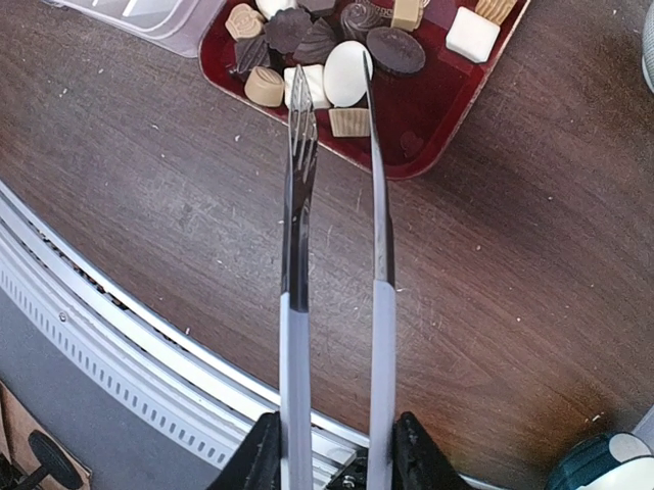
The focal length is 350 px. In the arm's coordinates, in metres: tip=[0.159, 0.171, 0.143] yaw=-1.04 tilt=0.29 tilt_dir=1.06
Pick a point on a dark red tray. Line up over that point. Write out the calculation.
Dark red tray: at (423, 107)
Going straight down, the gripper lands at: (367, 291)
Error right in the image: about 0.036 m
Error up in the image: about 0.116 m
Image right, in the arm's axes = (cos(yaw), sin(yaw)) = (cos(-1.04), sin(-1.04)) = (0.506, -0.862)
Image up, in the arm's axes = (-sin(yaw), cos(yaw)) = (0.862, 0.506)
Move = error right * image right + error up * image up = 0.036 * (0.506, -0.862) + 0.116 * (0.862, 0.506) = (0.118, 0.028) m
Target = tip + move = (0.159, 0.171) + (0.118, 0.028) = (0.277, 0.199) m
Length of the move = sqrt(0.118^2 + 0.028^2) = 0.121 m
Lined up already (within 0.02 m)? 0.121 >= 0.02, so no
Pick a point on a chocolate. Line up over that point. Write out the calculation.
Chocolate: at (395, 51)
Going straight down, the gripper lands at: (367, 291)
Error right in the image: about 0.021 m
Error up in the image: about 0.146 m
Image right, in the arm's axes = (cos(yaw), sin(yaw)) = (cos(-1.04), sin(-1.04)) = (0.506, -0.862)
Image up, in the arm's axes = (-sin(yaw), cos(yaw)) = (0.862, 0.506)
Move = error right * image right + error up * image up = 0.021 * (0.506, -0.862) + 0.146 * (0.862, 0.506) = (0.136, 0.056) m
Target = tip + move = (0.159, 0.171) + (0.136, 0.056) = (0.295, 0.227) m
Length of the move = sqrt(0.136^2 + 0.056^2) = 0.147 m
Lined up already (within 0.02 m)? 0.147 >= 0.02, so no
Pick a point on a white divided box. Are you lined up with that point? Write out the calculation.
White divided box: at (174, 25)
Going straight down, the gripper lands at: (367, 291)
Error right in the image: about -0.102 m
Error up in the image: about 0.169 m
Image right, in the arm's axes = (cos(yaw), sin(yaw)) = (cos(-1.04), sin(-1.04)) = (0.506, -0.862)
Image up, in the arm's axes = (-sin(yaw), cos(yaw)) = (0.862, 0.506)
Move = error right * image right + error up * image up = -0.102 * (0.506, -0.862) + 0.169 * (0.862, 0.506) = (0.094, 0.173) m
Target = tip + move = (0.159, 0.171) + (0.094, 0.173) = (0.253, 0.344) m
Length of the move = sqrt(0.094^2 + 0.173^2) = 0.197 m
Lined up (within 0.02 m)? 0.197 >= 0.02, so no
